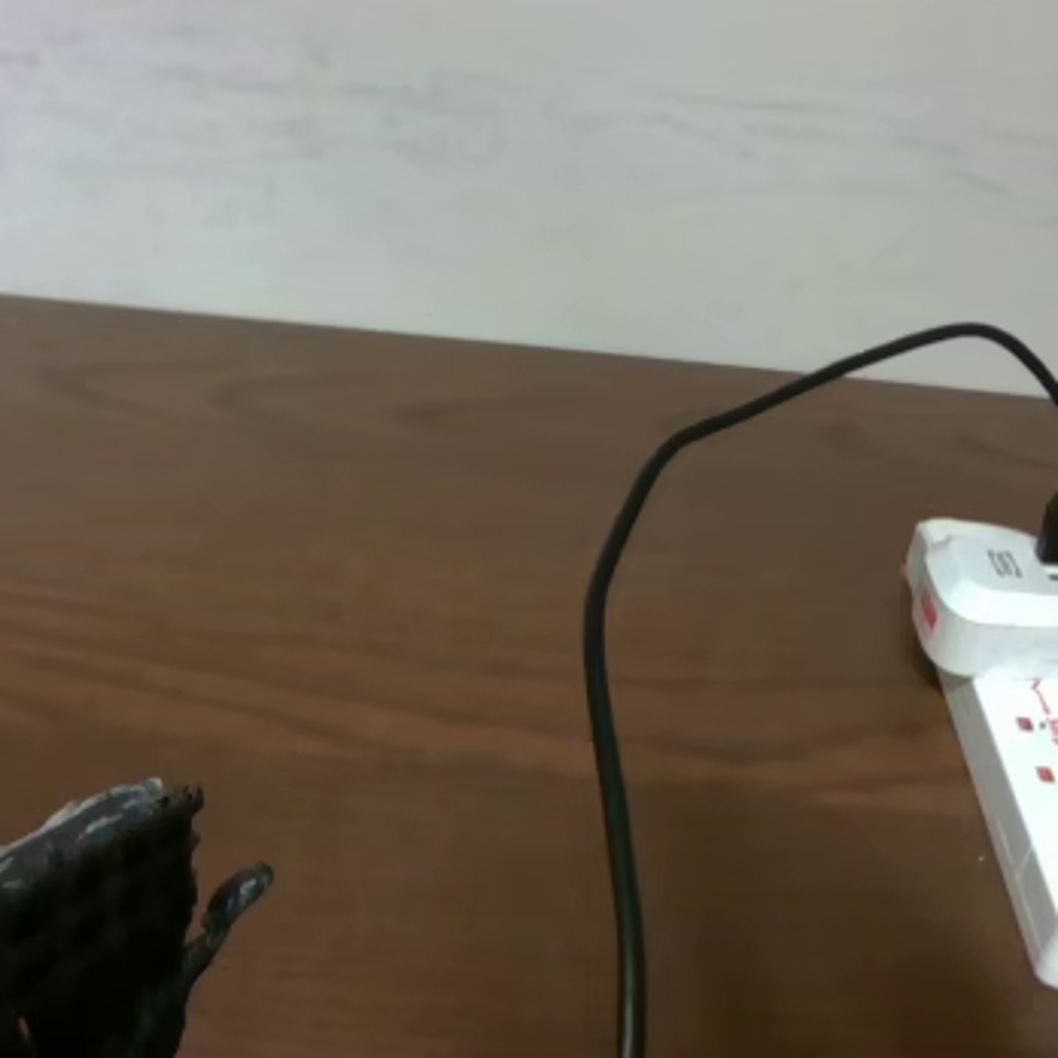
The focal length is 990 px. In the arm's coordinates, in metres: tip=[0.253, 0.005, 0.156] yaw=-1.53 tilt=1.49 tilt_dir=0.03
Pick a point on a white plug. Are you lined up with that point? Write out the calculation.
White plug: pixel (1016, 618)
Going straight down, the gripper lands: below the image
Offset right in the image ≈ 0.131 m
Offset up in the image ≈ 0.212 m
Image right, in the arm's axes = (cos(yaw), sin(yaw)) = (cos(-1.53), sin(-1.53)) = (0.041, -0.999)
Image up, in the arm's axes = (-sin(yaw), cos(yaw)) = (0.999, 0.041)
Move = offset right × image right + offset up × image up = 0.131 × (0.041, -0.999) + 0.212 × (0.999, 0.041) = (0.217, -0.122) m
Goal = tip + move = (0.253, 0.005) + (0.217, -0.122) = (0.470, -0.117) m
Length of the move = √(0.217² + (-0.122)²) = 0.249 m
Lined up (within 0.02 m)? 0.249 ≥ 0.02, so no
